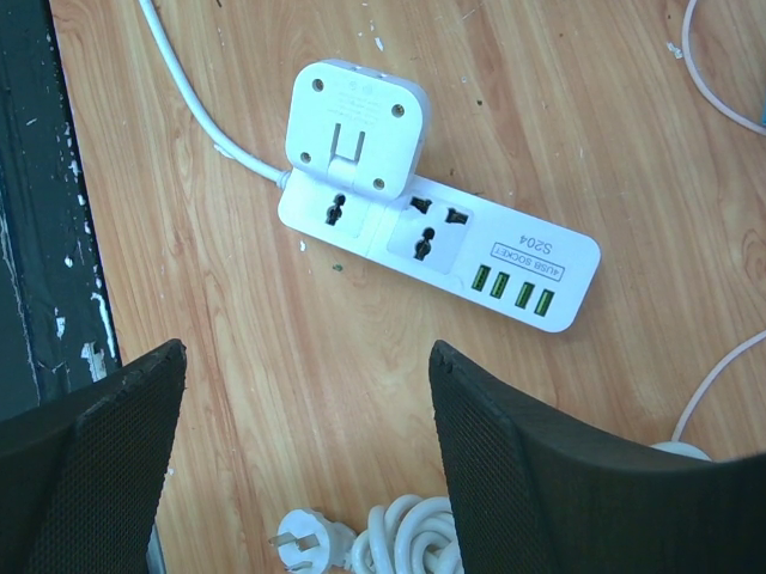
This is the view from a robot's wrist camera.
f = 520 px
If you nudge a selection box from the white plug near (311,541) to the white power strip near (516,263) on this image using arrow keys, do you press right or left?
1. left 2. right
Answer: 2
Compared with the spot now at the image centre, does the white power strip slip out of the picture later or earlier when the camera turns left?
1. later 2. earlier
Answer: 2
With y measured upward from the image's bottom edge, is the y of the white plug less than the y of the white power strip?
1. no 2. yes
Answer: 2
Scanning the photo from top to bottom, do you reach the white power strip after the white plug?
1. yes 2. no
Answer: 2
